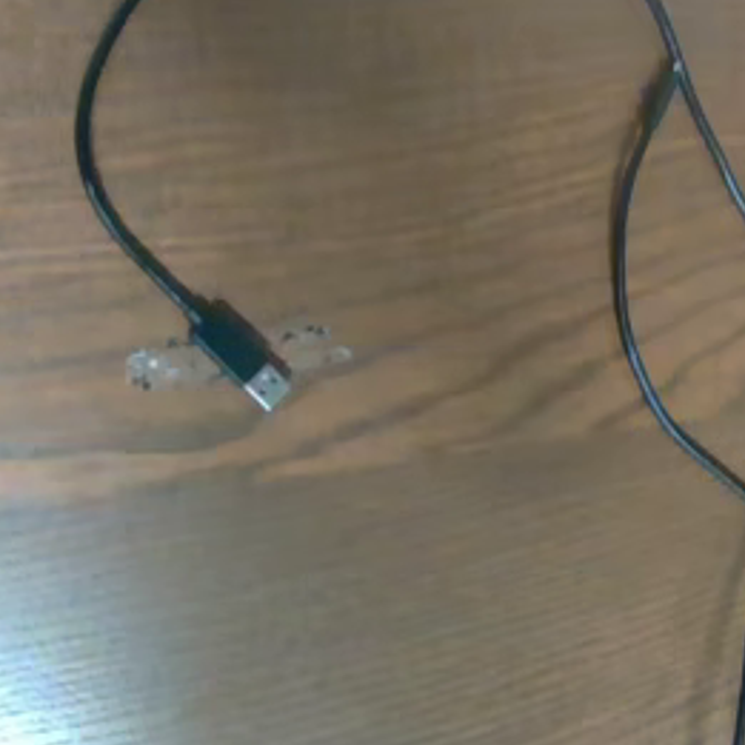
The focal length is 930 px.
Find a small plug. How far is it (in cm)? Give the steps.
Position in the image: (224, 332)
Edges: (198, 310), (285, 393)
Span in the image = √((285 - 198)² + (393 - 310)²) = 120 px
Actual span ≈ 4.3 cm
Distance from the camera = focal length × actual span / span in the image = 930 × 4.3 / 120 = 33.3 cm
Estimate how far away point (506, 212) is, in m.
0.38
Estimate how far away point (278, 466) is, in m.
0.34
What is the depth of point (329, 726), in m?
0.35
